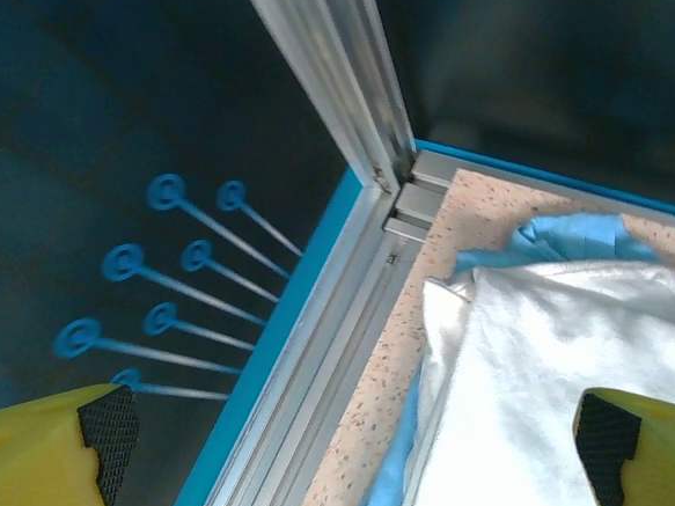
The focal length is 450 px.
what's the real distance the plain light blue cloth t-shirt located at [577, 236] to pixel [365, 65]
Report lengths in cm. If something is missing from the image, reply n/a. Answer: About 15.6 cm apart.
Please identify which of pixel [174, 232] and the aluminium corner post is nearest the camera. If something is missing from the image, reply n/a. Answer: The nearer one is pixel [174, 232].
